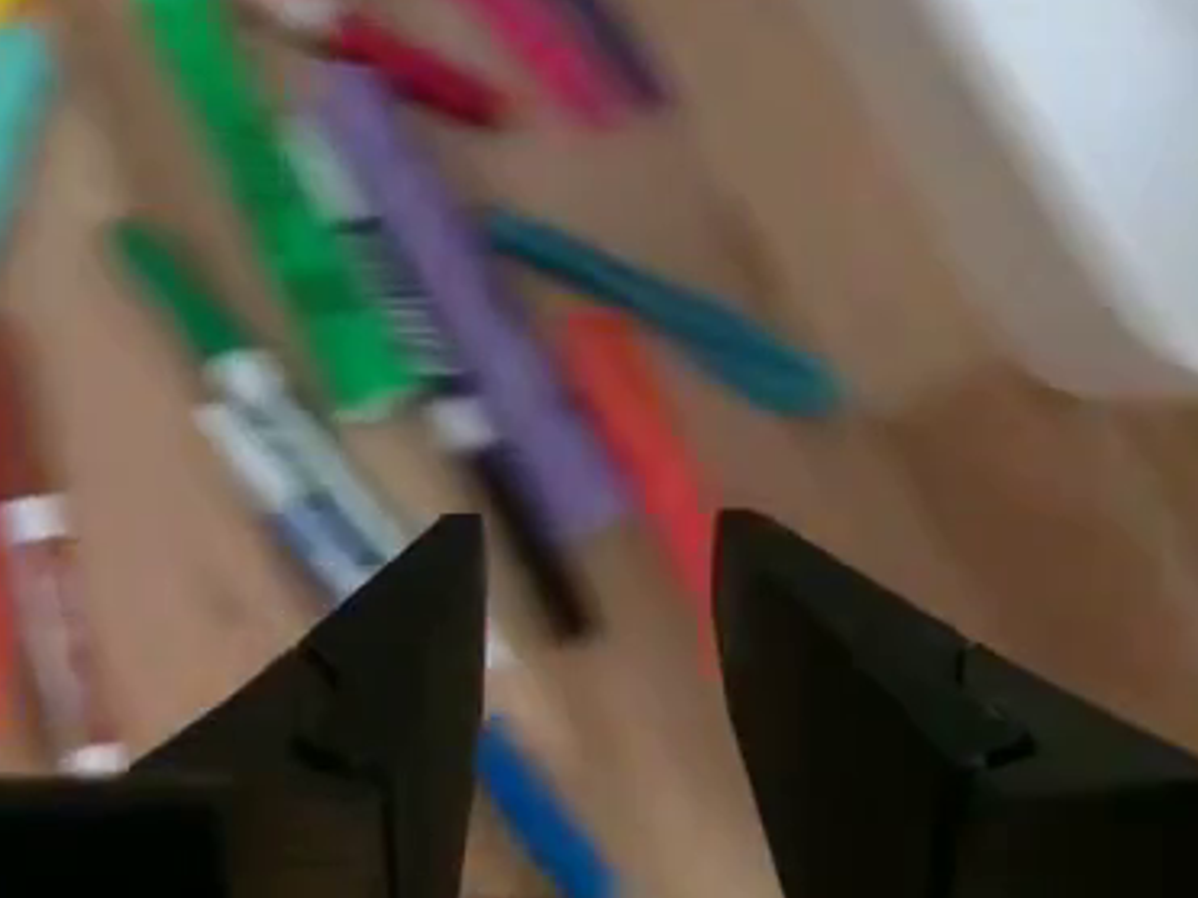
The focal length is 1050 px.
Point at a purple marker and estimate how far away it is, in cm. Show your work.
Location: (560, 457)
Edge pixels: (337, 62), (595, 529)
Size in pixels = √((595 − 337)² + (529 − 62)²) = 534 px
Real size ≈ 12.1 cm
Depth = focal length × real size / size in pixels = 1050 × 12.1 / 534 = 23.8 cm
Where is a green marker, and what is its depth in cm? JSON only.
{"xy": [179, 4], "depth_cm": 25.9}
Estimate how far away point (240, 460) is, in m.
0.24
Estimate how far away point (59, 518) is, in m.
0.25
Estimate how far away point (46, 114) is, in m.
0.27
